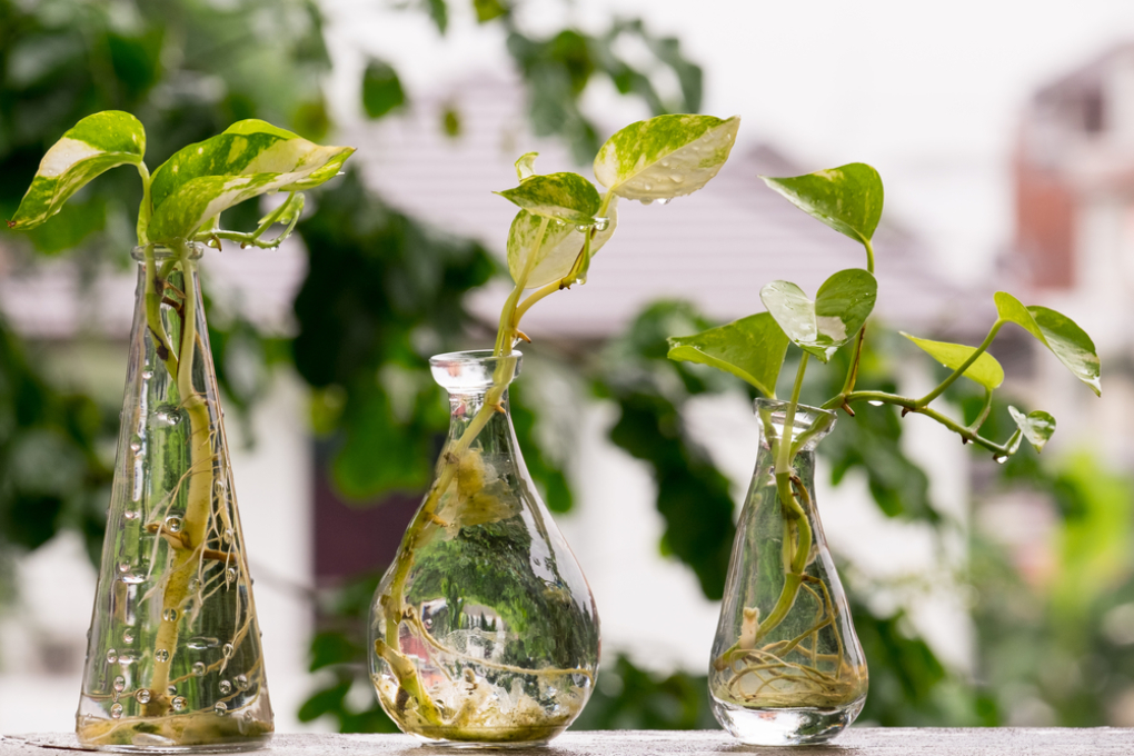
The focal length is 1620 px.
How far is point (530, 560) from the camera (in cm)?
56.1
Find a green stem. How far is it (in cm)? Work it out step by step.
Location: (197, 486)
Edges: (163, 694), (187, 245)
Apparent span = √((187 − 163)² + (694 − 245)²) = 450 px
Actual span ≈ 15.9 cm
Distance from the camera = focal length × actual span / apparent span = 1620 × 15.9 / 450 = 57.2 cm
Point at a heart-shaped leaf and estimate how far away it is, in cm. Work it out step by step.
Location: (234, 173)
Edges: (152, 200), (351, 149)
Apparent span = √((351 − 152)² + (200 − 149)²) = 205 px
Actual span ≈ 7.3 cm
Distance from the camera = focal length × actual span / apparent span = 1620 × 7.3 / 205 = 57.7 cm
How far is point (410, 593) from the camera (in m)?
0.558
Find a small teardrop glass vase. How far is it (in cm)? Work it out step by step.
Location: (483, 589)
Edges: (475, 351), (489, 746)
Apparent span = √((489 − 475)² + (746 − 351)²) = 395 px
Actual span ≈ 13.7 cm
Distance from the camera = focal length × actual span / apparent span = 1620 × 13.7 / 395 = 56.2 cm
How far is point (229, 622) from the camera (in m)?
0.568
